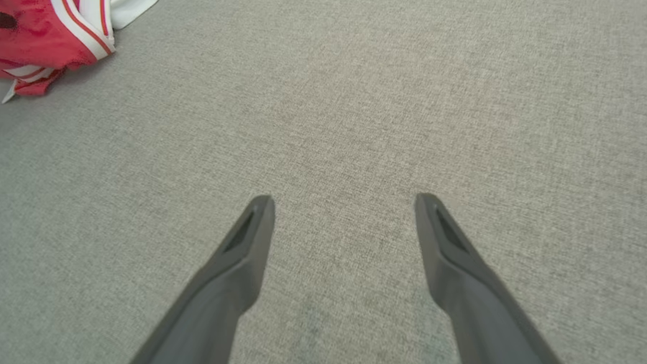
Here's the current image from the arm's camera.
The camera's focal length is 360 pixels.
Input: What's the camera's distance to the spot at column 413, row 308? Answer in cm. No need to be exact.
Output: about 14 cm
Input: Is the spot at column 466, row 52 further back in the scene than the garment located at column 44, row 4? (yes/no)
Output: no
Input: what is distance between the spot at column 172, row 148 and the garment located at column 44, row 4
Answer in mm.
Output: about 190 mm
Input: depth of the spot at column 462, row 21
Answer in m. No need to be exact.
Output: about 0.24 m
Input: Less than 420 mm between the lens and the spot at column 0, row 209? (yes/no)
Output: yes
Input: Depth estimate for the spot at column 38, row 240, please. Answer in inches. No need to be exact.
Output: about 9 in
